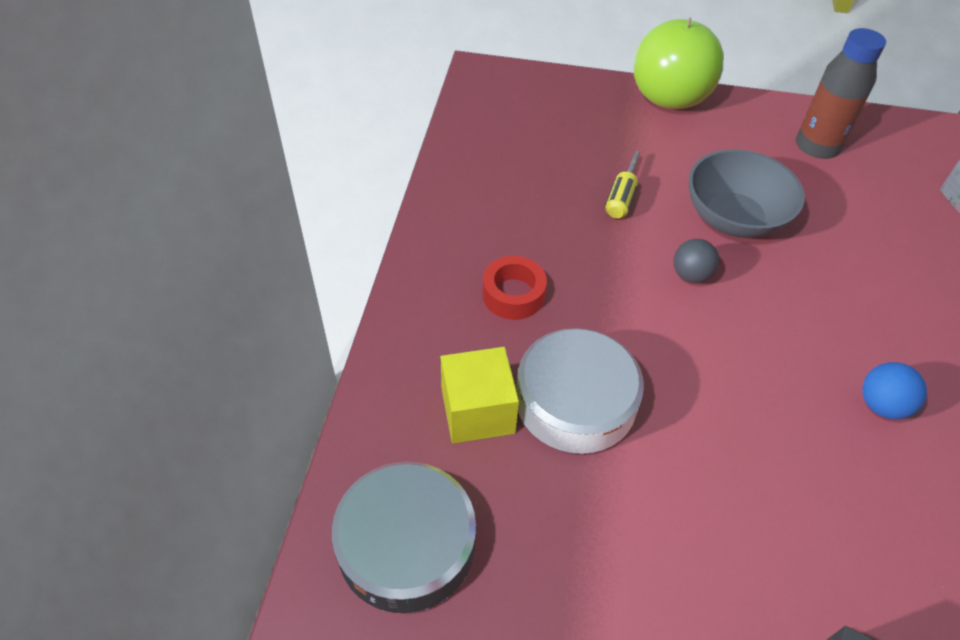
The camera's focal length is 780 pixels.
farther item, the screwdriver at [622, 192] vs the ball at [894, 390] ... the screwdriver
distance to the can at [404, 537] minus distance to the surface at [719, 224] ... -6.8 inches
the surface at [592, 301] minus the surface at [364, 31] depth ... -57.6 inches
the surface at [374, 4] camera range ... 84.8 inches
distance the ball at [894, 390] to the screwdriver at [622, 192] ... 10.1 inches
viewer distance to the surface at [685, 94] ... 28.2 inches
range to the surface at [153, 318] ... 28.7 inches
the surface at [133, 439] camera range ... 28.6 inches
